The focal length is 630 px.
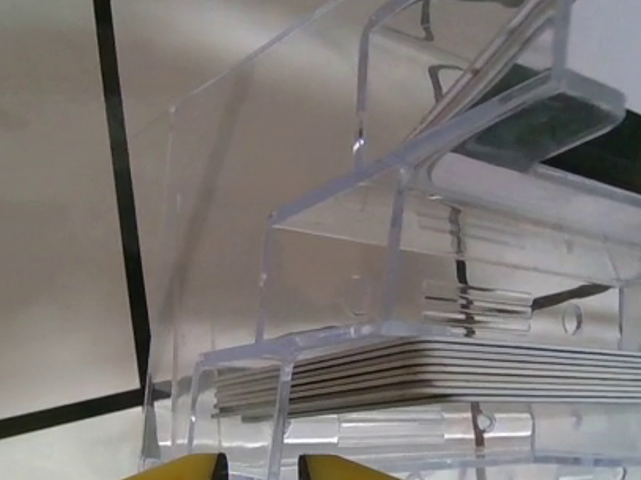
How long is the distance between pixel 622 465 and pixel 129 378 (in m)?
0.179

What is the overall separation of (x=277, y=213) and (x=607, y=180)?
74 mm

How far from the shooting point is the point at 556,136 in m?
0.080

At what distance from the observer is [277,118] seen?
15.6 cm

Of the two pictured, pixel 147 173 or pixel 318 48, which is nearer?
pixel 147 173

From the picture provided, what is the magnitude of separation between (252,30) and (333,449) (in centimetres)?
10.7

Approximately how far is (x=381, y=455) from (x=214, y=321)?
60 mm

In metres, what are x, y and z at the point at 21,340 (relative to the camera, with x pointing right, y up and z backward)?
(-0.059, -0.020, -0.118)

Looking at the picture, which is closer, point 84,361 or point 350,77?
point 84,361

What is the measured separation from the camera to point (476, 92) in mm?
78

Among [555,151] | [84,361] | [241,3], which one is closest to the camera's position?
[555,151]

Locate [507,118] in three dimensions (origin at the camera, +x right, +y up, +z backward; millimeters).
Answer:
(22, 14, -75)

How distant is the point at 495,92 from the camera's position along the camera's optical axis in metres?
0.077

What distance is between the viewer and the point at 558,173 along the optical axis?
0.302 ft

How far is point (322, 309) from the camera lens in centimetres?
15.8

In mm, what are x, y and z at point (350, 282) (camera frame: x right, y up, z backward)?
(7, -11, -164)

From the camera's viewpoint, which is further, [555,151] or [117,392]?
[117,392]

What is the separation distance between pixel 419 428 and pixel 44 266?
109 millimetres

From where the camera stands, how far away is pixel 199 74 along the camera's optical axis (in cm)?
14.4

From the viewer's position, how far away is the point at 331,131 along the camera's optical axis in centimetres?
16.6

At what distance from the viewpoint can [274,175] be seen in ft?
0.508

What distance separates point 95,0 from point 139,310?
68 mm

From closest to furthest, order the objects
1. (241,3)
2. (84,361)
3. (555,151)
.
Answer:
(555,151)
(84,361)
(241,3)
